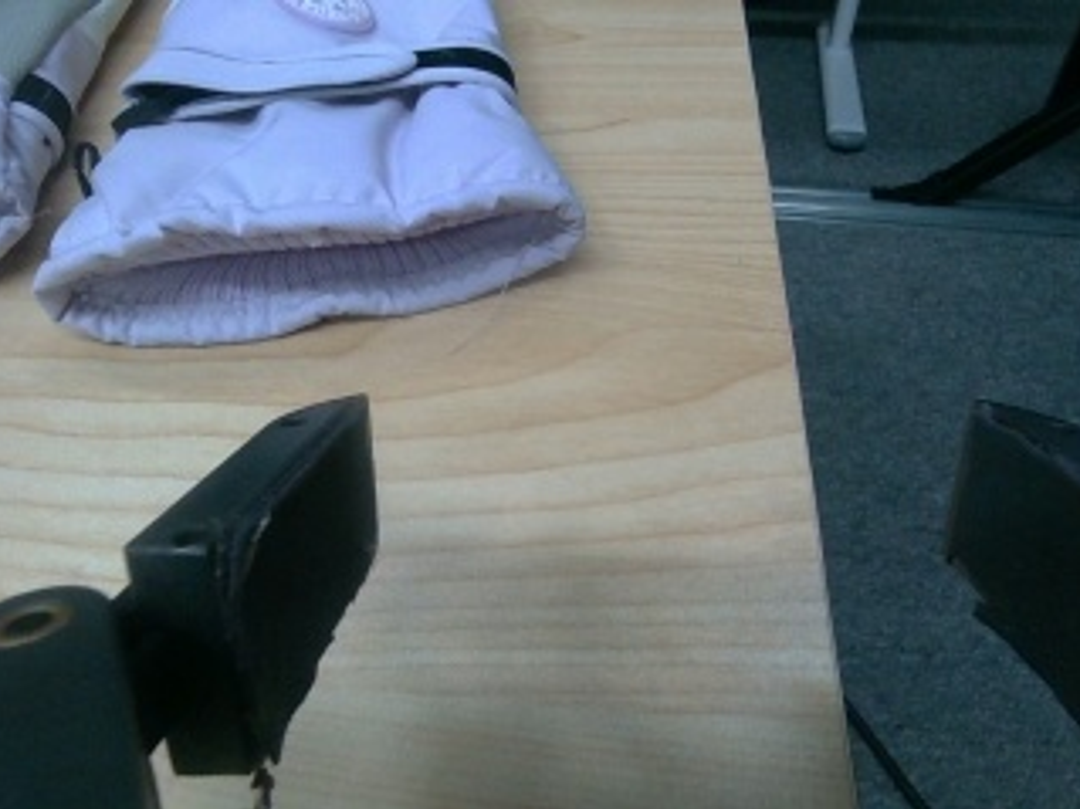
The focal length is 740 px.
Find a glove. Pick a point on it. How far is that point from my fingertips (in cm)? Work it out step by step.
Where the fingertips would meet: at (646, 448), depth ≈ 11.2 cm
Glove: at (326, 181), depth ≈ 15.4 cm
Forward = object depth - fingertip depth = 15.4 - 11.2 = 4.2 cm
Right of the fingertips ≈ -6.4 cm
Down from the fingertips ≈ -5.4 cm
Straight-line distance = √(forward² + right² + down²) = √(4.2² + (-6.4)² + (-5.4)²) = 9.4 cm
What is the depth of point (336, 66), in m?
0.184
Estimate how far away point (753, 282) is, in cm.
18.2
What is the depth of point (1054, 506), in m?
0.075
